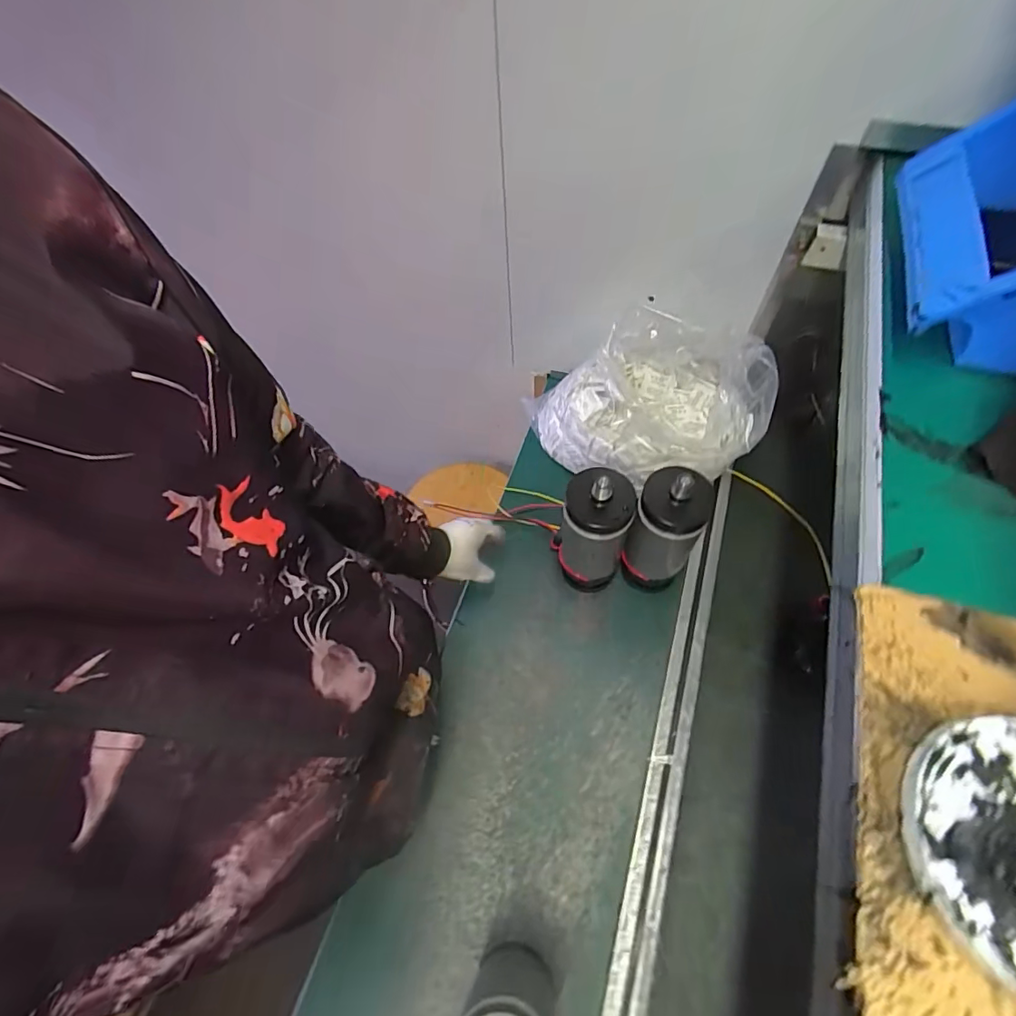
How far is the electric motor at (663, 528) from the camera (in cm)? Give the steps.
Endpoints: (690, 468), (644, 588)
Physical size ≈ 16.5 cm
Size in the image = √((690 - 644)² + (588 - 468)²) = 129 px
Focal length ≈ 510 px
Distance from the camera = focal length × physical size / size in the image = 510 × 16.5 / 129 = 65.2 cm
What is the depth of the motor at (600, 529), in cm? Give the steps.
Endpoints: (609, 469), (578, 589)
Physical size ≈ 16.0 cm
Size in the image = √((609 - 578)² + (589 - 469)²) = 124 px
Distance from the camera = focal length × physical size / size in the image = 510 × 16.0 / 124 = 65.8 cm
